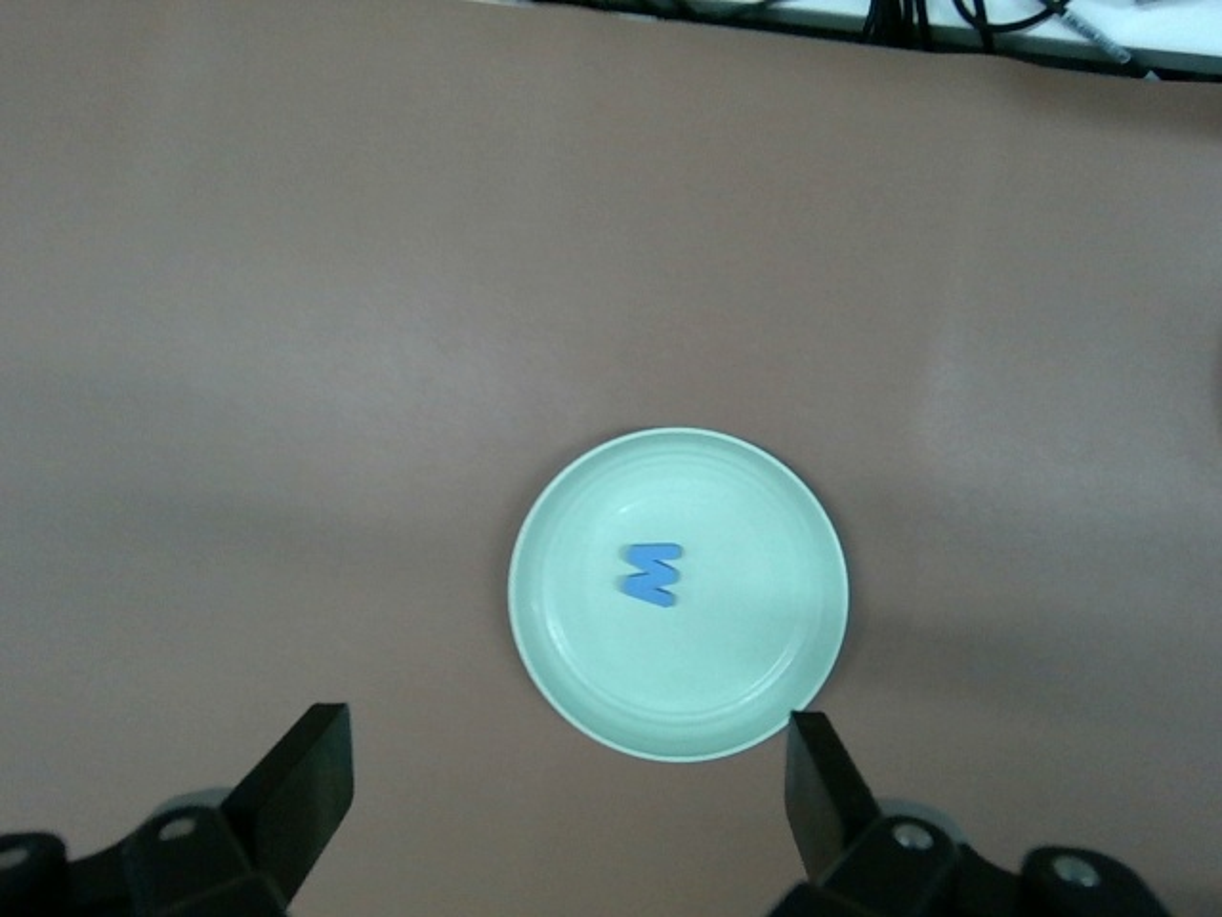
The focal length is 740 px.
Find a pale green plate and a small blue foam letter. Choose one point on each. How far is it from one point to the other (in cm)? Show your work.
Pale green plate: pixel (673, 658), depth ≈ 45.9 cm
Small blue foam letter: pixel (646, 583), depth ≈ 45.5 cm
Difference across the image ≈ 5.0 cm
Depth difference = 45.9 - 45.5 = 0.4 cm
Total distance = √(difference across the image² + depth difference²) = √(5.0² + 0.4²) = 5.0 cm
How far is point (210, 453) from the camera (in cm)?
48.4
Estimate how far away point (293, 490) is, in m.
0.481
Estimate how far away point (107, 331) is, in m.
0.487
